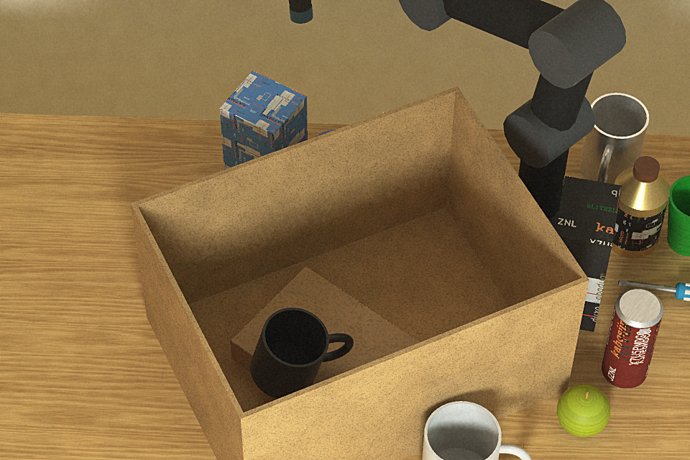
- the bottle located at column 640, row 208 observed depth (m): 2.1
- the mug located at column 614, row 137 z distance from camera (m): 2.2
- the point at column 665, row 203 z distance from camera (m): 2.1
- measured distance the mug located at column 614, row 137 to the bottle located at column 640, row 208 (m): 0.1
